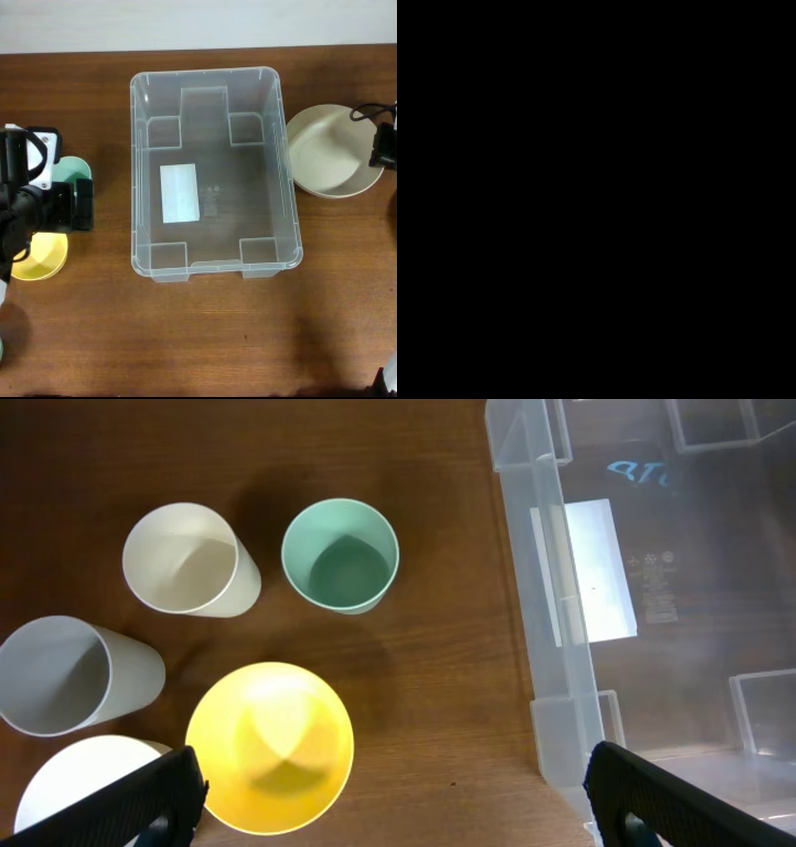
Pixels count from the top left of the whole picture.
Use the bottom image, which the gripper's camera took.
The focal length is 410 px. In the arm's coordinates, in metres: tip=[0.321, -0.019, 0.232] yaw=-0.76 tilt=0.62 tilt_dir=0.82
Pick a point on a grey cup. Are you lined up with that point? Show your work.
Grey cup: at (68, 675)
Going straight down, the gripper lands at: (399, 713)
Offset right in the image ~ -0.255 m
Offset up in the image ~ 0.028 m
Image right, in the arm's axes = (cos(yaw), sin(yaw)) = (cos(-0.76), sin(-0.76)) = (0.725, -0.689)
Image up, in the arm's axes = (-sin(yaw), cos(yaw)) = (0.689, 0.725)
Move = offset right * image right + offset up * image up = -0.255 * (0.725, -0.689) + 0.028 * (0.689, 0.725) = (-0.166, 0.196) m
Target = tip + move = (0.321, -0.019) + (-0.166, 0.196) = (0.155, 0.177) m
Length of the move = sqrt((-0.166)**2 + 0.196**2) = 0.257 m
Lined up (within 0.02 m)? 0.257 >= 0.02, so no
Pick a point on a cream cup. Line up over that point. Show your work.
Cream cup: at (188, 558)
Going straight down, the gripper lands at: (399, 713)
Offset right in the image ~ -0.172 m
Offset up in the image ~ 0.122 m
Image right, in the arm's axes = (cos(yaw), sin(yaw)) = (cos(-0.76), sin(-0.76)) = (0.725, -0.689)
Image up, in the arm's axes = (-sin(yaw), cos(yaw)) = (0.689, 0.725)
Move = offset right * image right + offset up * image up = -0.172 * (0.725, -0.689) + 0.122 * (0.689, 0.725) = (-0.041, 0.207) m
Target = tip + move = (0.321, -0.019) + (-0.041, 0.207) = (0.280, 0.188) m
Length of the move = sqrt((-0.041)**2 + 0.207**2) = 0.211 m
Already lined up (within 0.02 m)? 0.211 >= 0.02, so no
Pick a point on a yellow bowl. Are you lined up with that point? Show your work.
Yellow bowl: at (270, 748)
Going straight down, the gripper lands at: (399, 713)
Offset right in the image ~ -0.105 m
Offset up in the image ~ -0.028 m
Image right, in the arm's axes = (cos(yaw), sin(yaw)) = (cos(-0.76), sin(-0.76)) = (0.725, -0.689)
Image up, in the arm's axes = (-sin(yaw), cos(yaw)) = (0.689, 0.725)
Move = offset right * image right + offset up * image up = -0.105 * (0.725, -0.689) + (-0.028) * (0.689, 0.725) = (-0.095, 0.052) m
Target = tip + move = (0.321, -0.019) + (-0.095, 0.052) = (0.226, 0.033) m
Length of the move = sqrt((-0.095)**2 + 0.052**2) = 0.108 m
Lined up (within 0.02 m)? 0.108 >= 0.02, so no
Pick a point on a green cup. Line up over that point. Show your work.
Green cup: at (339, 553)
Going straight down, the gripper lands at: (399, 713)
Offset right in the image ~ -0.054 m
Offset up in the image ~ 0.135 m
Image right, in the arm's axes = (cos(yaw), sin(yaw)) = (cos(-0.76), sin(-0.76)) = (0.725, -0.689)
Image up, in the arm's axes = (-sin(yaw), cos(yaw)) = (0.689, 0.725)
Move = offset right * image right + offset up * image up = -0.054 * (0.725, -0.689) + 0.135 * (0.689, 0.725) = (0.054, 0.135) m
Target = tip + move = (0.321, -0.019) + (0.054, 0.135) = (0.375, 0.116) m
Length of the move = sqrt(0.054**2 + 0.135**2) = 0.145 m
Already lined up (within 0.02 m)? 0.145 >= 0.02, so no
